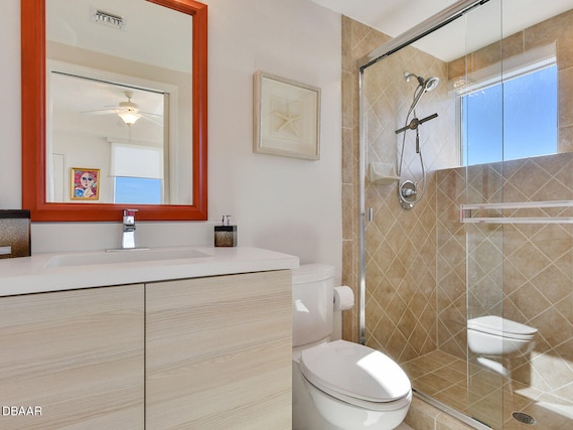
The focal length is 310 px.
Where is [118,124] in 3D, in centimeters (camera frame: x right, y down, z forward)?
(-66, -36, 121)

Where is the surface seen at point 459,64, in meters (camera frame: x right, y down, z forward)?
(1.05, -0.91, 1.89)

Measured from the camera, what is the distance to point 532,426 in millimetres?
1382

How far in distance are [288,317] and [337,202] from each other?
3.26ft

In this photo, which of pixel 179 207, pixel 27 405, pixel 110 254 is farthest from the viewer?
pixel 179 207

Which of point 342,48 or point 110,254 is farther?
point 342,48

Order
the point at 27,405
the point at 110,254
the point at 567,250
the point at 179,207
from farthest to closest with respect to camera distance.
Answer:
the point at 567,250
the point at 179,207
the point at 110,254
the point at 27,405

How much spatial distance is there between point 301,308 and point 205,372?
61 centimetres

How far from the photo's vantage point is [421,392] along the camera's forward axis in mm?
1625

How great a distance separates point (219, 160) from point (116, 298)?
0.83 m

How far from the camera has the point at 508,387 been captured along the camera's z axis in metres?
1.46

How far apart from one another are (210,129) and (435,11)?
1.50 metres

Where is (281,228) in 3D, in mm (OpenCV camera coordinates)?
(-26, 66, 1579)

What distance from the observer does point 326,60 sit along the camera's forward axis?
1.76 meters

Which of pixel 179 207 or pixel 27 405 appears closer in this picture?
pixel 27 405

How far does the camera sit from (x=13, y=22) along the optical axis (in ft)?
3.42

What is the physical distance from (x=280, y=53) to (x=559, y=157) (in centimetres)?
165

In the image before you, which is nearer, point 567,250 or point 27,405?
point 27,405

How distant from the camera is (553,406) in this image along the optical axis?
153cm

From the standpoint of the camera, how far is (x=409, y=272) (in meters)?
2.08

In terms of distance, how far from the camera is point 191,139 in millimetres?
1337

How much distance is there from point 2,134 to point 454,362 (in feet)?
8.46

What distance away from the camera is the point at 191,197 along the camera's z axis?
134 centimetres
